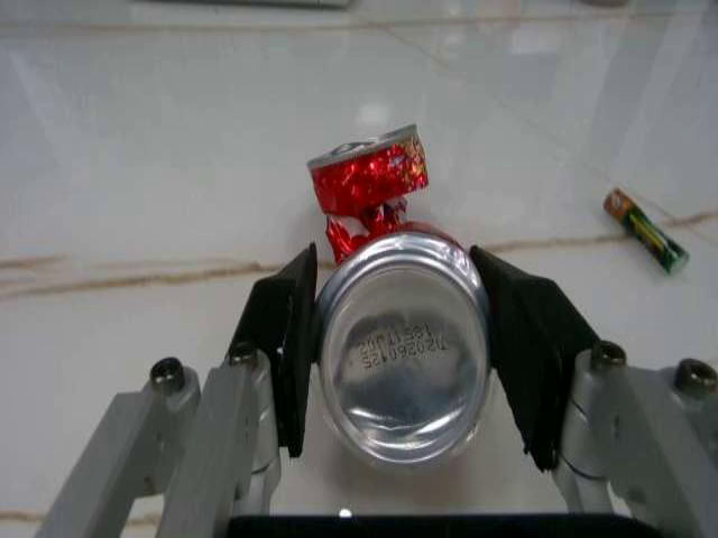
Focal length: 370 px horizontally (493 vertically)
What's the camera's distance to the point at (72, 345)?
About 0.183 metres
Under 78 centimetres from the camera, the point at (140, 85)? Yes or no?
Yes
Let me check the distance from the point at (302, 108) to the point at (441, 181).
About 0.148 metres
